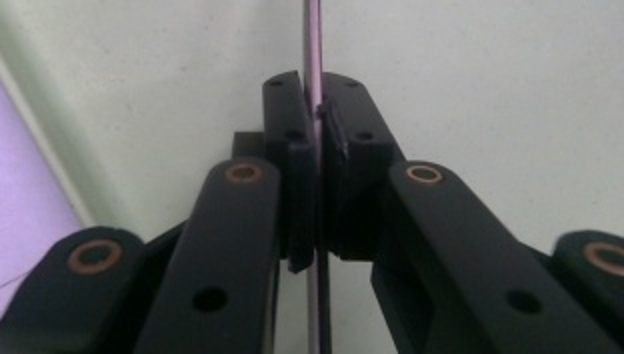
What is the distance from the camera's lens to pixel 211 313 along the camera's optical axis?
5.1 centimetres

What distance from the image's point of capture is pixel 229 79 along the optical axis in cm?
11.4

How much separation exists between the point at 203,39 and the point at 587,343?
0.334 feet

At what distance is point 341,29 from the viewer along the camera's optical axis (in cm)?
12.3

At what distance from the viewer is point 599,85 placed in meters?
0.15

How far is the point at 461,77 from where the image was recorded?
133mm

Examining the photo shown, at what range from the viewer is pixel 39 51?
0.10 meters

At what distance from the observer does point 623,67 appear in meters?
0.15

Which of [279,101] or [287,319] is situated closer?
[279,101]

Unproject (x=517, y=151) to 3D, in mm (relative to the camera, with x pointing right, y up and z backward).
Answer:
(63, 8, -138)

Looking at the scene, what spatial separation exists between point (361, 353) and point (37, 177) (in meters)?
0.10

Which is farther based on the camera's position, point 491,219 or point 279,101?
point 279,101

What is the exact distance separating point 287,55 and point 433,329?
0.267 ft

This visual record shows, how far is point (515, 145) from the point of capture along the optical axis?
13.8 centimetres

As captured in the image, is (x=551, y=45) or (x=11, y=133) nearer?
(x=11, y=133)

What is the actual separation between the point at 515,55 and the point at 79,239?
13.2 centimetres

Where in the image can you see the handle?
(317,63)

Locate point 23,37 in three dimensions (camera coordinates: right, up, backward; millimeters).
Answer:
(-72, 35, -100)
